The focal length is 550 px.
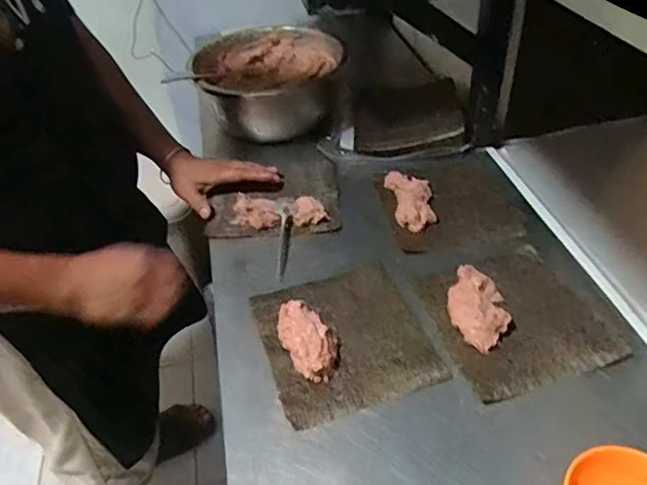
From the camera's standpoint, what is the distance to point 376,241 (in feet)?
2.572

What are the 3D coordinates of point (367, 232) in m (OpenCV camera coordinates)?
(0.063, -0.015, 0.800)

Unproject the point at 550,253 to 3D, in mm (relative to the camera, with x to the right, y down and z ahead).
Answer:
(309, 15, 751)

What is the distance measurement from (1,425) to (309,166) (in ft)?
3.957

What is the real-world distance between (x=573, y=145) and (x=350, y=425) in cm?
69.9

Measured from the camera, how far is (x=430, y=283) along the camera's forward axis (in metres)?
0.722

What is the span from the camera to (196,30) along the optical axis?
1.599 m

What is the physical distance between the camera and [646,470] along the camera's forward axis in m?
0.475

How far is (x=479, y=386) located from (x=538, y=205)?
35.9 cm

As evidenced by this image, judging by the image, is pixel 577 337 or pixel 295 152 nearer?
pixel 577 337

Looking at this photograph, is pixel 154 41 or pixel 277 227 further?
pixel 154 41

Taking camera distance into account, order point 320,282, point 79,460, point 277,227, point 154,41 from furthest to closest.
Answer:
point 154,41
point 79,460
point 277,227
point 320,282

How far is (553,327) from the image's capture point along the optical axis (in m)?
0.652

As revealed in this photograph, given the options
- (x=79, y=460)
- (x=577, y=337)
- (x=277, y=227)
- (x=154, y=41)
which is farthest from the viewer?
(x=154, y=41)

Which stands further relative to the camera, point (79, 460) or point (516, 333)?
point (79, 460)

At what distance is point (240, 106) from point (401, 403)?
583 millimetres

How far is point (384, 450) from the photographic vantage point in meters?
0.552

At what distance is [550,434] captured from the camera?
0.556 meters

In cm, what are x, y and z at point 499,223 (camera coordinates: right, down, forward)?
(25.6, -2.8, 80.3)

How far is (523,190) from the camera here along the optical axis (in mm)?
875

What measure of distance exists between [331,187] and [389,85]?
245mm

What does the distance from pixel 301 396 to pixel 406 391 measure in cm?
11.5

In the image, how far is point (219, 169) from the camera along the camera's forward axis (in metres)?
0.887
